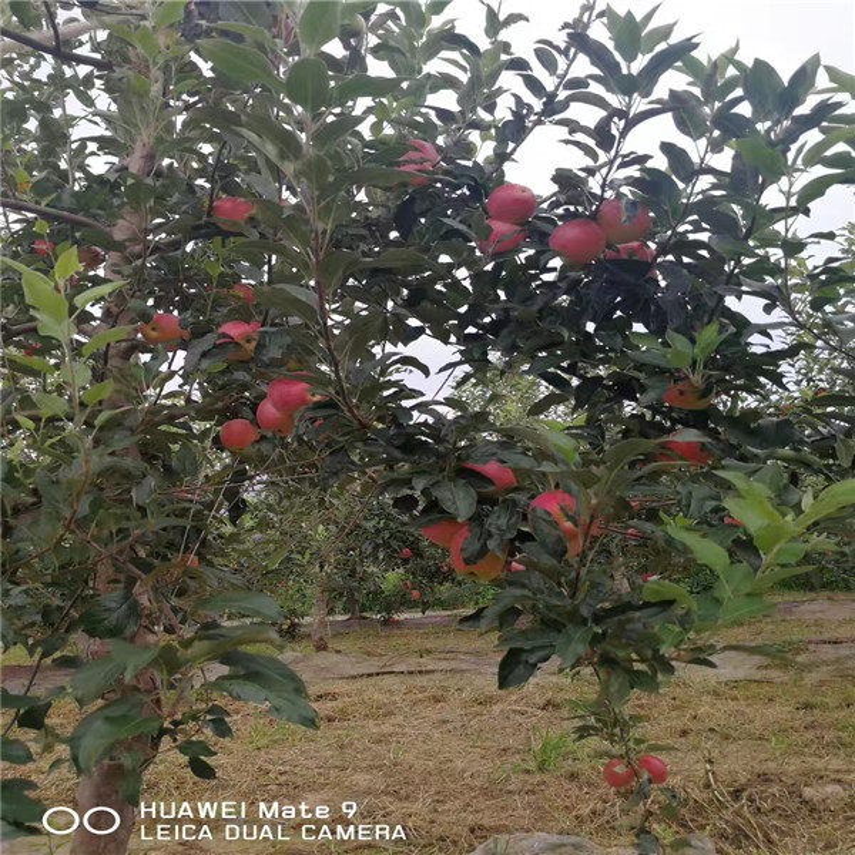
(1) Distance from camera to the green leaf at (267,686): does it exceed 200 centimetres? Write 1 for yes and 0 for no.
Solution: 0
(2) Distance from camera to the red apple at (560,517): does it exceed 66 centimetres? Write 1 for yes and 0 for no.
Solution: 1
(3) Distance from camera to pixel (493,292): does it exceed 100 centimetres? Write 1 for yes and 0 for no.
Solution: 1
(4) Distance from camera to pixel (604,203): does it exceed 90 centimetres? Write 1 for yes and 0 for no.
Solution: 1
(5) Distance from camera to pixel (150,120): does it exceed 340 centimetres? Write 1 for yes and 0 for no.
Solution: 0
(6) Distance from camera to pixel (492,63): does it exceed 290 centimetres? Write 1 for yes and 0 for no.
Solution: 0
